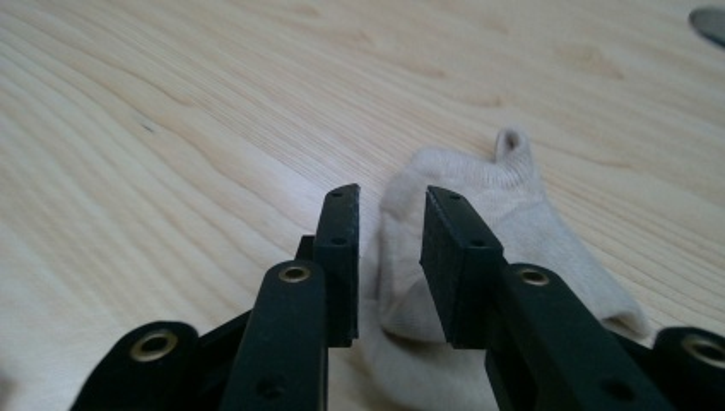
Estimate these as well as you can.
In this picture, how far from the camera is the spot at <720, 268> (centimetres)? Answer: Roughly 14.7 cm
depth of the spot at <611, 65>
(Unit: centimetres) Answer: Roughly 20.6 cm
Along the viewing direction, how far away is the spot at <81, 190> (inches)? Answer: Roughly 5.9 in
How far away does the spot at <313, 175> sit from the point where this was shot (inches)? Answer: Roughly 6.2 in
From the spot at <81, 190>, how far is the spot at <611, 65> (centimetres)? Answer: Roughly 26.9 cm
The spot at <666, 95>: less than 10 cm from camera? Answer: No
